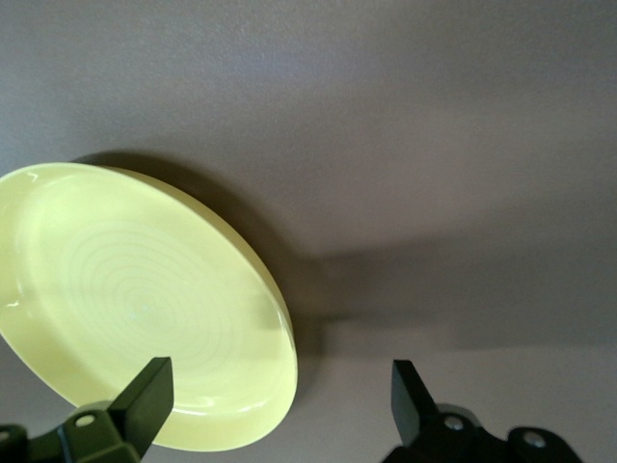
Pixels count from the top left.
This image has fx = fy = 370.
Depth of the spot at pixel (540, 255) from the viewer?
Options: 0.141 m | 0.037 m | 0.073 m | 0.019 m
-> 0.141 m
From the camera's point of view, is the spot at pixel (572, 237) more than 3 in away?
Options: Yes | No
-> Yes
